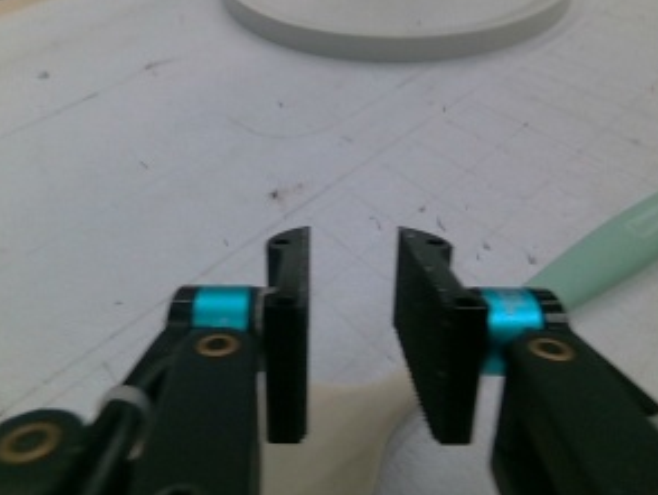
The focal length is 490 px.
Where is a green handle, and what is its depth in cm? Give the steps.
Pixel: (632, 240)
Endpoints: (613, 218), (644, 264)
Size in the image = sqrt((644 - 613)^2 + (264 - 218)^2) = 55 px
Real size ≈ 1.7 cm
Depth = focal length * real size / size in the image = 490 * 1.7 / 55 = 15.1 cm
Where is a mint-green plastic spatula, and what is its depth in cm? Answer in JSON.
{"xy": [321, 471], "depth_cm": 11.4}
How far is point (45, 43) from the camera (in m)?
0.264
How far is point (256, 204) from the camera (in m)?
0.175
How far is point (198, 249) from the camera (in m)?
0.162
